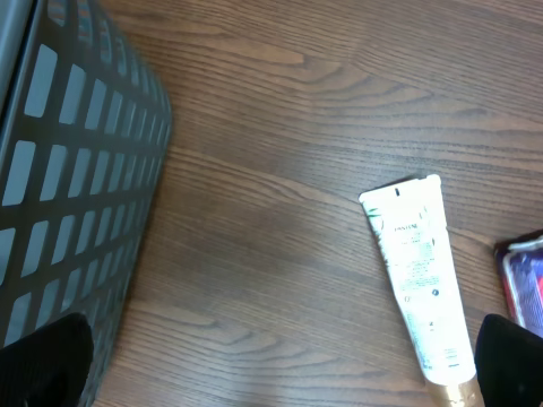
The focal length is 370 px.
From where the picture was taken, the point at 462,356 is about 0.328 m away.
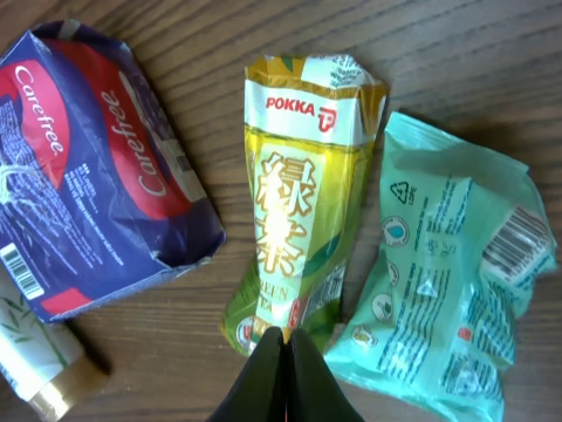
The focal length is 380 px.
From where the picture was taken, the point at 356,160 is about 0.143 m away.
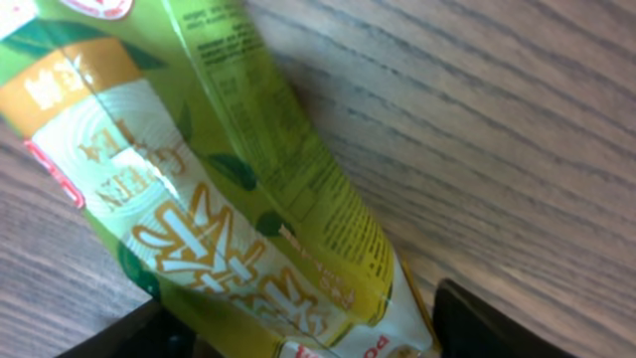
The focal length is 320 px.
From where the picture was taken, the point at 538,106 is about 0.115 m away.
